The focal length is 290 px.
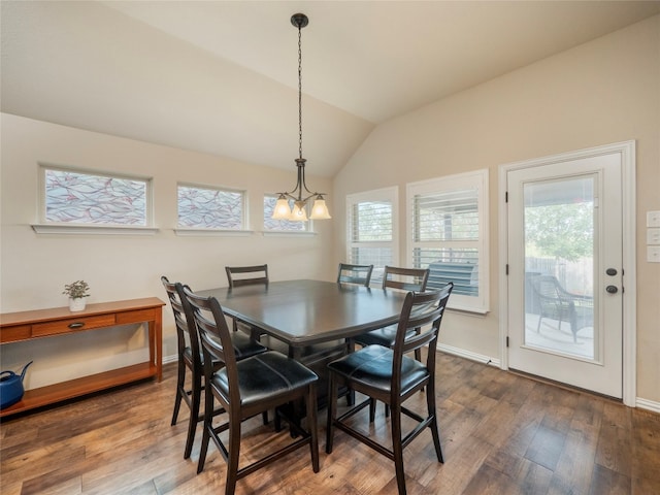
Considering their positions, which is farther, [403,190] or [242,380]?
[403,190]

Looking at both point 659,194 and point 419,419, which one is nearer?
point 419,419

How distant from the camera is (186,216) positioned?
10.6 feet

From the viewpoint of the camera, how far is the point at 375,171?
156 inches

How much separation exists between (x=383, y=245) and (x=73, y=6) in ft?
11.5

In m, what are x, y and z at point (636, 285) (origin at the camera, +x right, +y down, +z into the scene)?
(2.30, 0.28, 2.15)

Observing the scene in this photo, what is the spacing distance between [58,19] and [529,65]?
3.71 meters

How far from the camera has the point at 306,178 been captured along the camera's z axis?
13.9ft

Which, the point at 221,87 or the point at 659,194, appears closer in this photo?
the point at 659,194

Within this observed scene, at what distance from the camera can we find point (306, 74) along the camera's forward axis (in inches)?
108

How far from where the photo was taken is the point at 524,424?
1.97 metres

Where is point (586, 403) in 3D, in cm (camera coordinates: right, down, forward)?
(197, 120, 221)

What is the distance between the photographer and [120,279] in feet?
9.01

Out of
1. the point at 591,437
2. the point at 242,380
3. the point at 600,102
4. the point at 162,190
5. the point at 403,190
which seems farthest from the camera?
the point at 403,190

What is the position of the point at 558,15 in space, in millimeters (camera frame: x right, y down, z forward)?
(1648, -1670, 2074)

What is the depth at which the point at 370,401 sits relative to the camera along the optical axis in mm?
1970

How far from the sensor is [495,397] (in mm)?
2324

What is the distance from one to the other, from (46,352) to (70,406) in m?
0.51

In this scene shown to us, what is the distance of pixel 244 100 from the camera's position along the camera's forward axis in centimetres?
293

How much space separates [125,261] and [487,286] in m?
3.59

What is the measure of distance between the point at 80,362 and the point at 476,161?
421 centimetres

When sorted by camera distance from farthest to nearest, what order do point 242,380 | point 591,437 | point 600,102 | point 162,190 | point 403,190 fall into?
point 403,190
point 162,190
point 600,102
point 591,437
point 242,380

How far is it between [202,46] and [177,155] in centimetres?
116
